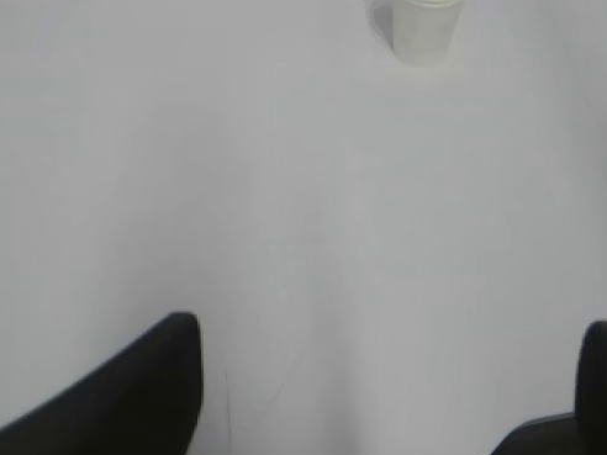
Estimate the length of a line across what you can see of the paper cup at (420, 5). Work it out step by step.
True size ≈ 5.7 cm
Opposite edges: (394, 5), (462, 5)
Apparent size = 462 − 394 = 68 px
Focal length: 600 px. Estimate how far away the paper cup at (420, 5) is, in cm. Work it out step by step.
Depth = focal length × true size ÷ apparent size = 600 × 5.7 ÷ 68 = 50.3 cm
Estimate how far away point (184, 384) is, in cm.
10.9
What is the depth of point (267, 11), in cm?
59.7
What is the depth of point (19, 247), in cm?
43.8
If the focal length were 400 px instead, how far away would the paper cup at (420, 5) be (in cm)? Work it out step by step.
Depth = focal length × true size ÷ apparent size = 400 × 5.7 ÷ 68 = 33.5 cm
